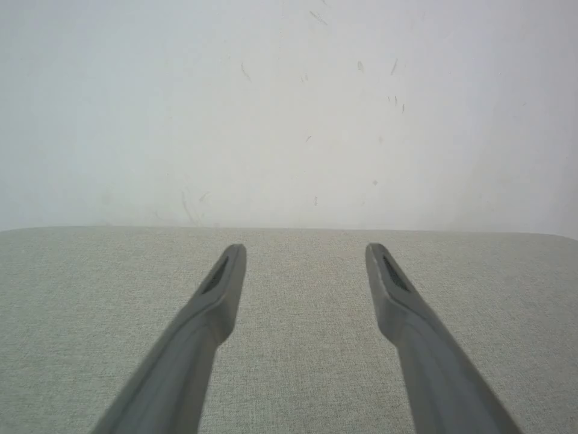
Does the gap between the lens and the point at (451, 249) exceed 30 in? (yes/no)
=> no
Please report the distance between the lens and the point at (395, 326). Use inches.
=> The depth is 2.9 in.
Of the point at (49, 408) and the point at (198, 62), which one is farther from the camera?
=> The point at (198, 62), I'd say.
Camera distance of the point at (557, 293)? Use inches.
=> 13.1 in.
